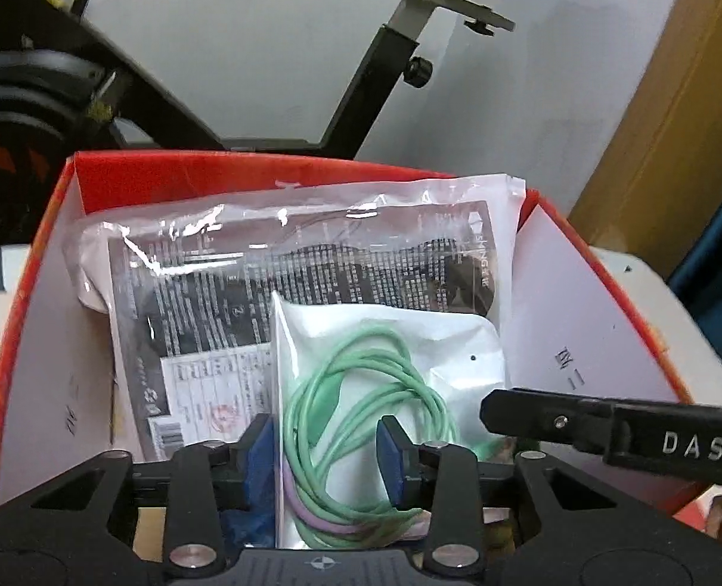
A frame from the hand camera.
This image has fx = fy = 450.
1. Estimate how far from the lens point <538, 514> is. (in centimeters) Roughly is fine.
Roughly 6 cm.
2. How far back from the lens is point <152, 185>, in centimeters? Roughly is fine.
Roughly 21 cm.
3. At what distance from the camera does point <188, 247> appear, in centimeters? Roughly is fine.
Roughly 21 cm.
